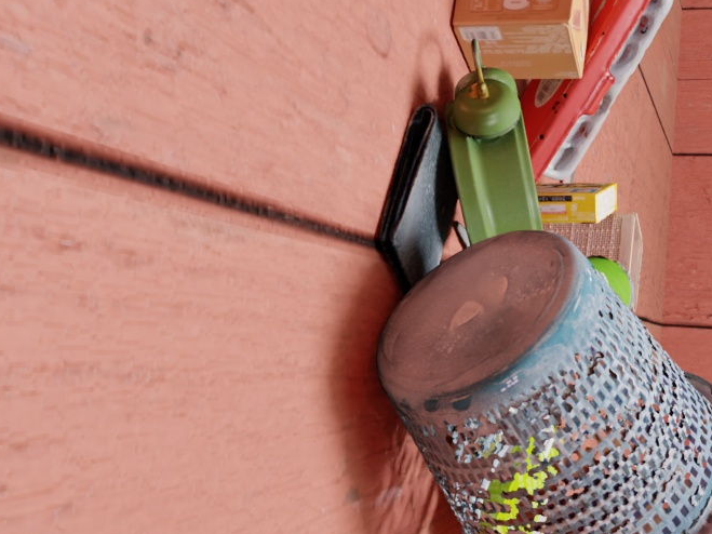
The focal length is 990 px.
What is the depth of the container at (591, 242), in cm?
109.8
